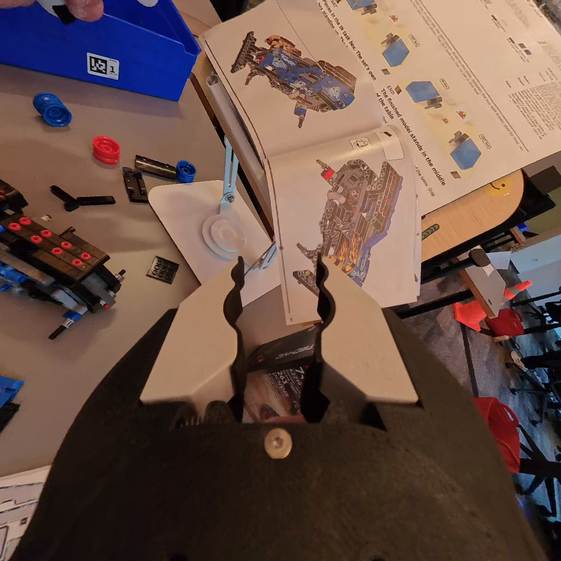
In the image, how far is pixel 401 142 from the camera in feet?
0.669

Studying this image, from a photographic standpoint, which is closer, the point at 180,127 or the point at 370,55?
the point at 370,55

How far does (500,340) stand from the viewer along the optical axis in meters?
3.055

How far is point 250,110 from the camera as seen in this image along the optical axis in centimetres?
22.2

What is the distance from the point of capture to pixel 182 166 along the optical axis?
391mm

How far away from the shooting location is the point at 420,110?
0.779 ft

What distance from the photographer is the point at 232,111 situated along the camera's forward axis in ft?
0.797

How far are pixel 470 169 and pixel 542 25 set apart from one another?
0.257m

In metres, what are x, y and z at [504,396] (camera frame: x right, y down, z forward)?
(2.446, 1.268, 2.570)

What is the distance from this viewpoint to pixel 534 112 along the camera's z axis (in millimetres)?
240

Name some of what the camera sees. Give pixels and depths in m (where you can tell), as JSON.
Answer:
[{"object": "blue bin", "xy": [100, 45], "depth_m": 0.334}, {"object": "blue wheel", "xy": [53, 109], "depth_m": 0.303}, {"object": "dark set box", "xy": [282, 352]}, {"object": "partly built lego model", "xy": [51, 267], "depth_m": 0.184}]

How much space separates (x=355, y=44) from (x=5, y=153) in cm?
41.2

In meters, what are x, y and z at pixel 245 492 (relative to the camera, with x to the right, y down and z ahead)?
(-0.006, 0.038, 0.043)

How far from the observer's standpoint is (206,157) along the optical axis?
17.81 inches

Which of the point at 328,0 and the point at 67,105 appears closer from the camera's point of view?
the point at 328,0

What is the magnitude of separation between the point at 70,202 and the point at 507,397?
3844mm

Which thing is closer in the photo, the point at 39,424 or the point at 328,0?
the point at 39,424

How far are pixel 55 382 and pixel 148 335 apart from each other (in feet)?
0.753
